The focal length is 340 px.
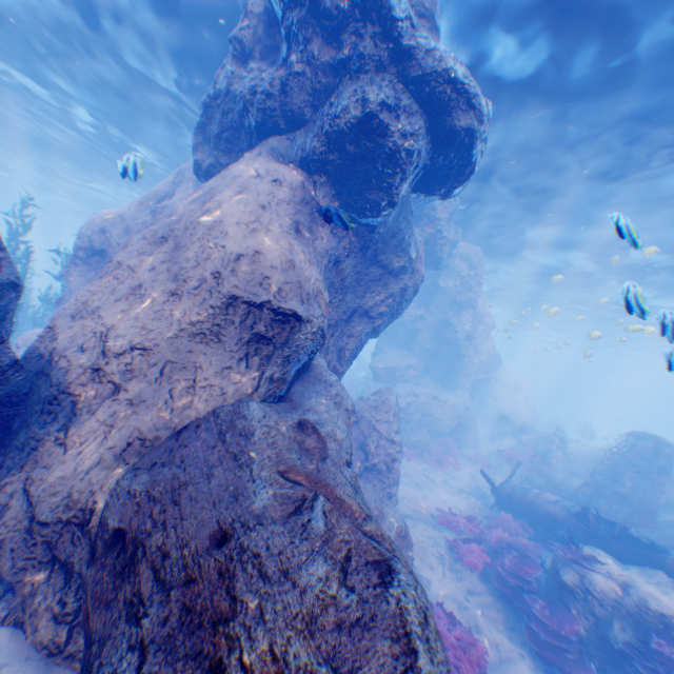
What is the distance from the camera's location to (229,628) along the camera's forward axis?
2455mm

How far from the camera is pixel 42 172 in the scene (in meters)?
25.6

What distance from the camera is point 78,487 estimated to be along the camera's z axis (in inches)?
151

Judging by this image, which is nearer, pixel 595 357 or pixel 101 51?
pixel 101 51

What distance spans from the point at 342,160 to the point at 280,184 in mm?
1396

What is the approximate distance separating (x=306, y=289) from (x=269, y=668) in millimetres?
4780

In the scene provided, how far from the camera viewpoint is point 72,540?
3.64m

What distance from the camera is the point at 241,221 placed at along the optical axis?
591cm

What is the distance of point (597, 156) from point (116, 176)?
27.0 metres

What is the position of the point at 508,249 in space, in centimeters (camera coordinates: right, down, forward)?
(1036, -532, 2041)

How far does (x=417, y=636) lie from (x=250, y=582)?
1310 millimetres

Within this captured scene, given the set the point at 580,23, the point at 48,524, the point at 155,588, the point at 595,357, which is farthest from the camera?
the point at 595,357

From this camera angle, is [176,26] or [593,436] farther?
[593,436]

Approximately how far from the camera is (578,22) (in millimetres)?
7441

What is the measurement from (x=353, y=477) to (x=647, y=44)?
11.3 meters

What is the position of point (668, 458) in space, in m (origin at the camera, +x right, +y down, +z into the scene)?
(13.31, 4.89, 13.55)

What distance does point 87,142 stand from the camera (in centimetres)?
1884

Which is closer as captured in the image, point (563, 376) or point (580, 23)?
point (580, 23)

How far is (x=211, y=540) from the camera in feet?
9.86

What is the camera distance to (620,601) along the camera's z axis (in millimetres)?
7902

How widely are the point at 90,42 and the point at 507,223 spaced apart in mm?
18490

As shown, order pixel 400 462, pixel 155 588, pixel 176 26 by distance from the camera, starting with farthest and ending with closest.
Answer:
pixel 400 462 → pixel 176 26 → pixel 155 588

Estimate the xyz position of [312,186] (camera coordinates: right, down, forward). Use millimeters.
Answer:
(-529, -3209, 7207)
